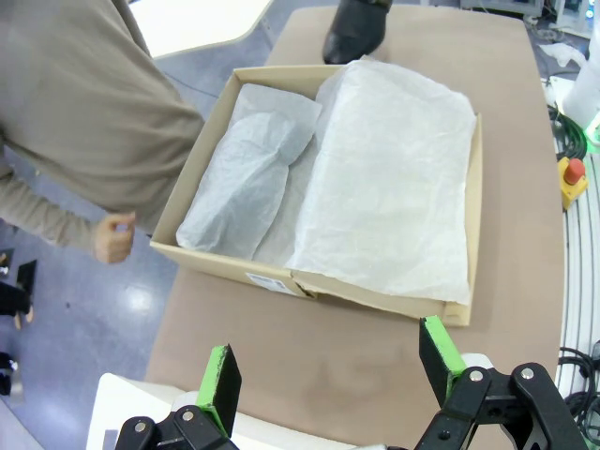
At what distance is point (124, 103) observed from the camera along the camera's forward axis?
51.6 centimetres

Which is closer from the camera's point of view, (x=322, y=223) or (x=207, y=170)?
(x=322, y=223)

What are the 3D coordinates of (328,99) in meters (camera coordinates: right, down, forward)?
(0.042, -0.195, 0.484)

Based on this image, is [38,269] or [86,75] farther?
[38,269]

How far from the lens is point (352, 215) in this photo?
1.317 ft

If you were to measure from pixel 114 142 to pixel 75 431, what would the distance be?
2.022 m

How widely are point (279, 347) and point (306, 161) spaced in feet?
0.995

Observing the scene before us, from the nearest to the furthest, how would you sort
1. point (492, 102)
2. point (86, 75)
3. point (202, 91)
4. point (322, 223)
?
point (322, 223) < point (86, 75) < point (492, 102) < point (202, 91)

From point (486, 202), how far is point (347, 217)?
0.763 ft

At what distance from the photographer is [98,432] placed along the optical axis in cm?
33.1

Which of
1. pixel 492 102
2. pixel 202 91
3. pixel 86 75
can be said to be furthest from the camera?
pixel 202 91

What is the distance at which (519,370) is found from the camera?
8.3cm

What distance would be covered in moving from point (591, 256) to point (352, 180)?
0.513 m

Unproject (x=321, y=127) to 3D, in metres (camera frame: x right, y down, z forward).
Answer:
(0.031, -0.155, 0.497)

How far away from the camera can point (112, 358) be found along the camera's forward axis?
5.335 ft

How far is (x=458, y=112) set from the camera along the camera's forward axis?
460 mm

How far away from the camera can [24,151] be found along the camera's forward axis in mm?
440

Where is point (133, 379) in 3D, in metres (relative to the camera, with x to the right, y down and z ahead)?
(-0.886, 0.792, 1.542)

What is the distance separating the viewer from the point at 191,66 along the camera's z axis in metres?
2.217

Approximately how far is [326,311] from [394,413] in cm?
16.8

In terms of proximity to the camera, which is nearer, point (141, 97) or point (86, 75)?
point (86, 75)

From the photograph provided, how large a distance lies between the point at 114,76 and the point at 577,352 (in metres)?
0.944

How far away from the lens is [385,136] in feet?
1.467
